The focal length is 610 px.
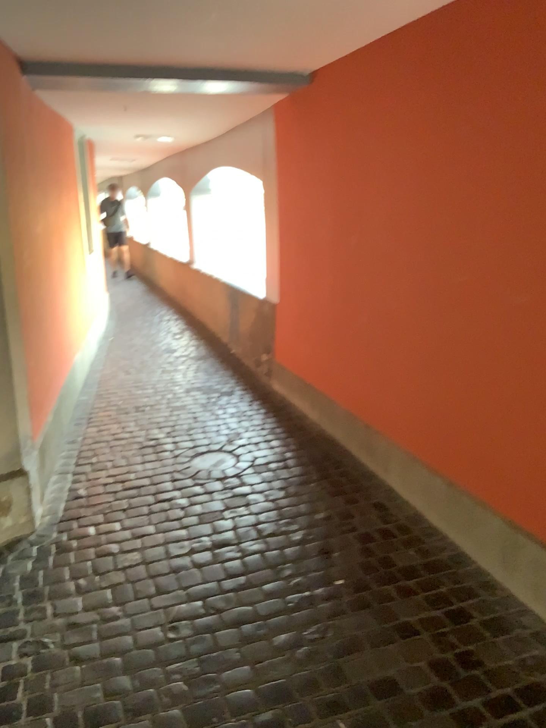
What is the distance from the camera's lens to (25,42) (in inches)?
106

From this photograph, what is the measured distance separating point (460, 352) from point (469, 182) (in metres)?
0.65

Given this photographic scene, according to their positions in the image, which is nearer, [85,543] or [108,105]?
[85,543]

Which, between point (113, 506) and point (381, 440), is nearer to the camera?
point (113, 506)

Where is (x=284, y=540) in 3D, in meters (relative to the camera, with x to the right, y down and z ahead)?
(0.04, 0.75, 2.58)

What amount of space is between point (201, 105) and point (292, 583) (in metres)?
3.21

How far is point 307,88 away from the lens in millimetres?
3549

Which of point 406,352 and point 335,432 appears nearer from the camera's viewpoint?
point 406,352

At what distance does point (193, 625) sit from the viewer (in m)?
2.09

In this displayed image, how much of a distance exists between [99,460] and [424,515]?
1.74m

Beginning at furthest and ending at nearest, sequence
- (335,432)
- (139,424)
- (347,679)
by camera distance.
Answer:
(139,424), (335,432), (347,679)

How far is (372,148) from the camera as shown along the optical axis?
9.52ft

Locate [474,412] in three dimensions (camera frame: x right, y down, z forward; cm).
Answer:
(78, 20, 238)

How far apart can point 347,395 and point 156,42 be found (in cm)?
201

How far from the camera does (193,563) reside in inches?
95.6

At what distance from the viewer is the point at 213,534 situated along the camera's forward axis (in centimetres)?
262

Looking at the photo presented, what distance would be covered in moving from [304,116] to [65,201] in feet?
6.00

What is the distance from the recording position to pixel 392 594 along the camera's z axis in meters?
2.23

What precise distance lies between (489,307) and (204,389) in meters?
2.63

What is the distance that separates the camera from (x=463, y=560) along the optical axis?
7.96ft

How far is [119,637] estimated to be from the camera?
204 centimetres

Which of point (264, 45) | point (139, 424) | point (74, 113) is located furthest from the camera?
point (74, 113)

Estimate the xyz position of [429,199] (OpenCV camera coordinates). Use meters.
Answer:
(0.64, -0.67, 2.52)
